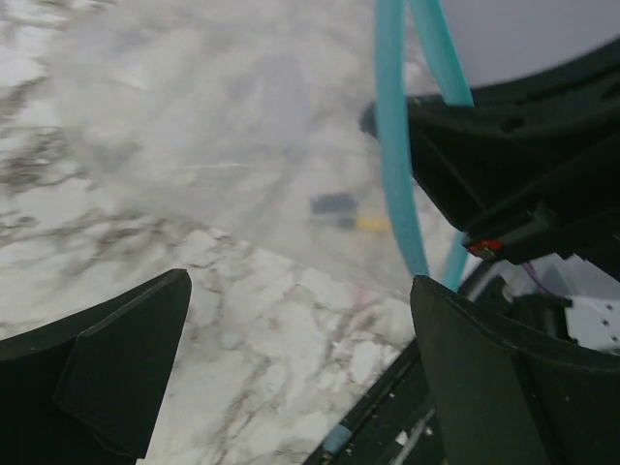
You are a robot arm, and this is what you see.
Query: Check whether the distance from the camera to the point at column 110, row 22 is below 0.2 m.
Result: No
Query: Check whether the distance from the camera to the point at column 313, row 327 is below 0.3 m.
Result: No
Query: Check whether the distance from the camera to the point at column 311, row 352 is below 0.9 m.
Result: Yes
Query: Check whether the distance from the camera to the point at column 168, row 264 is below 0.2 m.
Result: No
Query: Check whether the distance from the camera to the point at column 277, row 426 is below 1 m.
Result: Yes
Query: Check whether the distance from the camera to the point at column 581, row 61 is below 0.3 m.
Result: Yes
